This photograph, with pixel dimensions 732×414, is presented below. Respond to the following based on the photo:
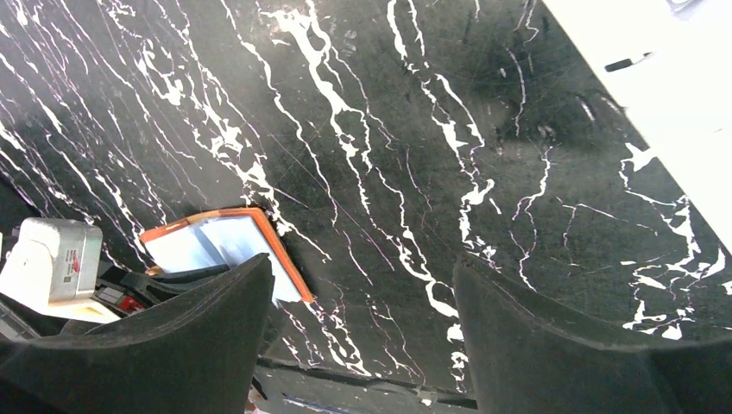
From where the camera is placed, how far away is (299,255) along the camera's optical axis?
0.320 m

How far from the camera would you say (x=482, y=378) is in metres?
0.112

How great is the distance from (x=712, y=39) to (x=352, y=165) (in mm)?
174

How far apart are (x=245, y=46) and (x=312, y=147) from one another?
7.2 cm

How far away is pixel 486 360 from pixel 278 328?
1.129 ft

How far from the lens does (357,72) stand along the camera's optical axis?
0.202m

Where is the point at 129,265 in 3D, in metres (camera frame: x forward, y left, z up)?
(0.500, 0.320, -0.073)

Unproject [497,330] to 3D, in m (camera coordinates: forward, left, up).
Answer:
(0.100, -0.035, -0.032)

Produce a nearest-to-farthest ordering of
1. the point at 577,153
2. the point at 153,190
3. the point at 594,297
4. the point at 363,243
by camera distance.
the point at 577,153 < the point at 594,297 < the point at 363,243 < the point at 153,190

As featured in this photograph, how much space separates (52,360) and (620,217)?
0.218 metres

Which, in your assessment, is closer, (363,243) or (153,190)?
(363,243)

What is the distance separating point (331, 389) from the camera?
45.3cm

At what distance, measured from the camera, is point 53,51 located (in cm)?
30.4

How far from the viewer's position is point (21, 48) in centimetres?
32.2

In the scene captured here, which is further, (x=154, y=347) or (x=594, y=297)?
(x=594, y=297)

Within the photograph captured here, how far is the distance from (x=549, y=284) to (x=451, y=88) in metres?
0.133

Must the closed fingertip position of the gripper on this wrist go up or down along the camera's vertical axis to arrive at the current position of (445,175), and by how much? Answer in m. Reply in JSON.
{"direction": "up", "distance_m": 0.039}

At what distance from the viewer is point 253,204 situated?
0.307 metres

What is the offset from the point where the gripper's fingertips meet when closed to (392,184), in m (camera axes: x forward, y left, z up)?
(0.085, -0.018, 0.036)

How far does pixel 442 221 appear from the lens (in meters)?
0.234

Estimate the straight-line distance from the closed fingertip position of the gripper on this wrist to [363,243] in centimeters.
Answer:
12.8

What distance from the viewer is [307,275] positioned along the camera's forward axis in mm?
331

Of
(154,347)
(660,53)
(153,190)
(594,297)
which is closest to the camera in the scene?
(154,347)

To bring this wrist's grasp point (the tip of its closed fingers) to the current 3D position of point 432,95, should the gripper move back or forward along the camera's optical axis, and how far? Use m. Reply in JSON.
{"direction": "forward", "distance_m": 0.043}

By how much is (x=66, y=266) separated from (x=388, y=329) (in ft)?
0.765

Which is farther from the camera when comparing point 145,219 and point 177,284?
point 145,219

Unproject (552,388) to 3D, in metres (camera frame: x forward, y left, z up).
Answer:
(0.071, -0.035, -0.034)
